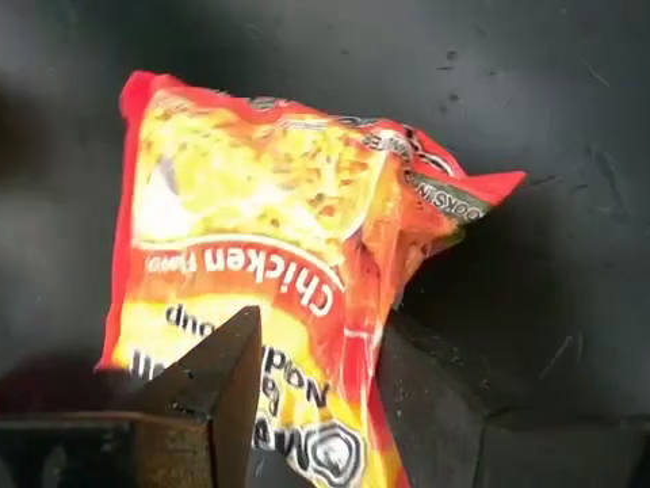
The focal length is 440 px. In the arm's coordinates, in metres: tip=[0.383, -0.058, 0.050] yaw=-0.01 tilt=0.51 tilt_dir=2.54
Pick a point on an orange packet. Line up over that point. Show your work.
Orange packet: pixel (313, 405)
Spot straight below the gripper: (317, 324)
Gap right in the image: about 0.000 m
Gap up in the image: about -0.019 m
Image right, in the arm's axes = (cos(yaw), sin(yaw)) = (cos(-0.01), sin(-0.01)) = (1.000, -0.010)
Image up, in the arm's axes = (-sin(yaw), cos(yaw)) = (0.010, 1.000)
Move = gap right * image right + gap up * image up = 0.000 * (1.000, -0.010) + (-0.019) * (0.010, 1.000) = (0.000, -0.019) m
Target = tip + move = (0.383, -0.058) + (0.000, -0.019) = (0.383, -0.077) m
Length of the move = sqrt(0.000^2 + (-0.019)^2) = 0.019 m
Lined up before the move (within 0.02 m)? 0.019 < 0.02, so yes
